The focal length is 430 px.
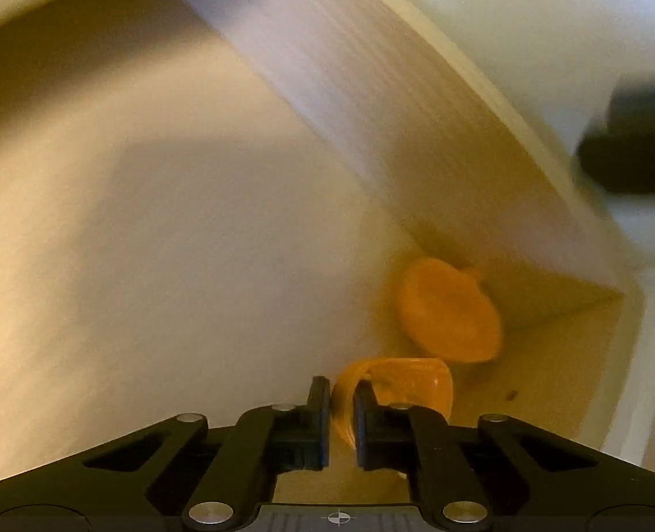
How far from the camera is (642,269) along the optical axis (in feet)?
0.652

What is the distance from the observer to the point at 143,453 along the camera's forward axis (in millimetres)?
80

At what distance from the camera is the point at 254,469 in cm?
7.4

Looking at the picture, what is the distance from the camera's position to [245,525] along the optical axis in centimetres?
5.8

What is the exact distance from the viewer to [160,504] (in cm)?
6.6

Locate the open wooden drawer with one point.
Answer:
[105, 225]

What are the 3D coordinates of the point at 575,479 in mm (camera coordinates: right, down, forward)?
(45, 38, 61)

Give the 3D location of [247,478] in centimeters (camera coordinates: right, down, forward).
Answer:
(-1.5, 3.8, 7.0)

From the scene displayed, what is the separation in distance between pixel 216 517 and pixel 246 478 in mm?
12

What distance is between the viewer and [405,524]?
57 millimetres

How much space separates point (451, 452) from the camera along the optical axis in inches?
3.05

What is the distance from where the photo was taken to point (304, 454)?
9.5 centimetres
